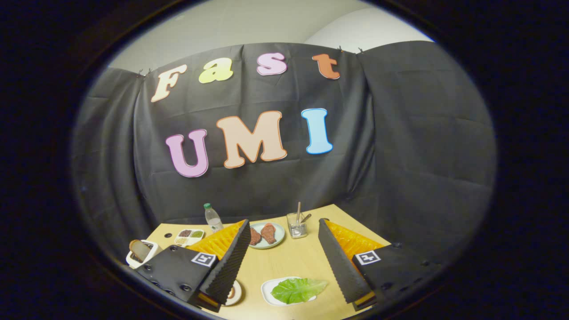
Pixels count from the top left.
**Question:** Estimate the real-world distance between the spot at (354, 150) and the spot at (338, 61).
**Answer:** I get 31.4 inches.

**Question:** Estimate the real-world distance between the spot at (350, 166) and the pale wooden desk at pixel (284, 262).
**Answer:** I get 28.6 inches.

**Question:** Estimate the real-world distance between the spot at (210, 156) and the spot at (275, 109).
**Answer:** I get 18.6 inches.

